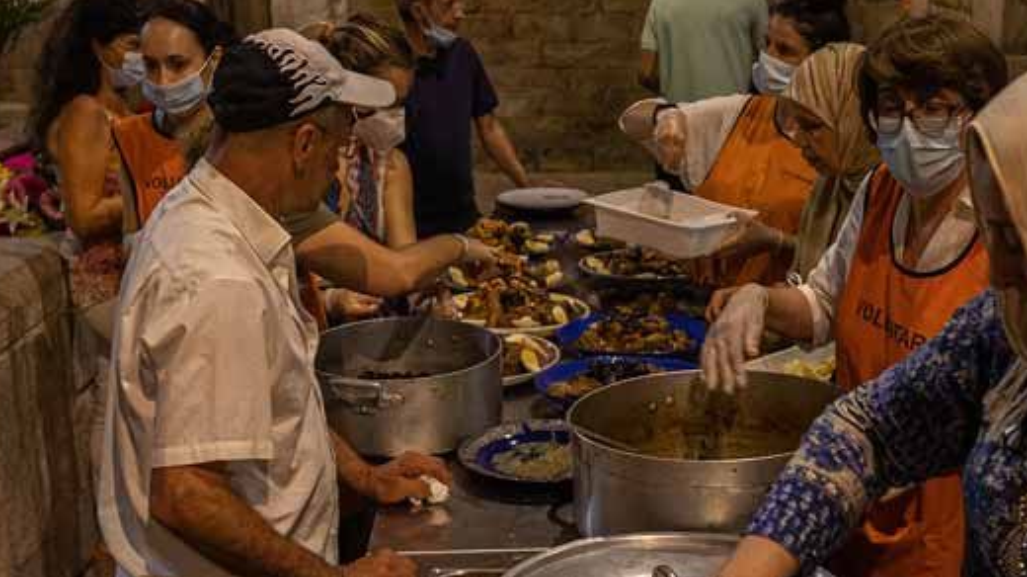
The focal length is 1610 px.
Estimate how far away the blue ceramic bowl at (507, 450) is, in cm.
336.1
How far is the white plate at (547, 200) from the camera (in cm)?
634.0
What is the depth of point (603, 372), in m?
3.90
